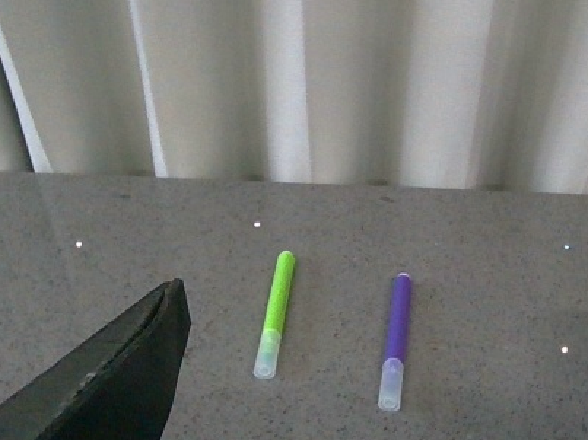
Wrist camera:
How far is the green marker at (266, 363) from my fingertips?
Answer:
Looks like 36.0 cm.
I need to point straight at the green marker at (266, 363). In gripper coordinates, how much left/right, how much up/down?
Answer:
It's 8.2 cm to the left and 26.4 cm down in the gripper's frame.
